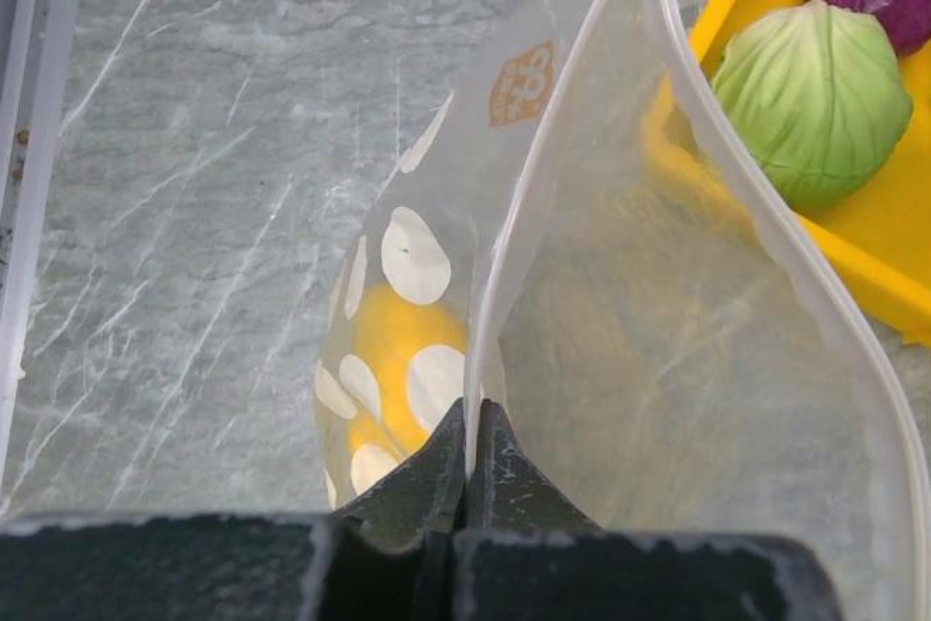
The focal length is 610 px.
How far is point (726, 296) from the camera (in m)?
0.343
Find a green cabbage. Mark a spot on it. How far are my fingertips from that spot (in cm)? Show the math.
Where the fingertips would meet: at (481, 413), depth ≈ 14.9 cm
Green cabbage: at (813, 97), depth ≈ 26.9 cm
Forward = object depth - fingertip depth = 26.9 - 14.9 = 12.0 cm
Right of the fingertips ≈ 14.3 cm
Down from the fingertips ≈ -12.7 cm
Straight-line distance = √(forward² + right² + down²) = √(12.0² + 14.3² + (-12.7)²) = 22.6 cm
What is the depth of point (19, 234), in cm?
33.4
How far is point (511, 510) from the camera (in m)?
0.082
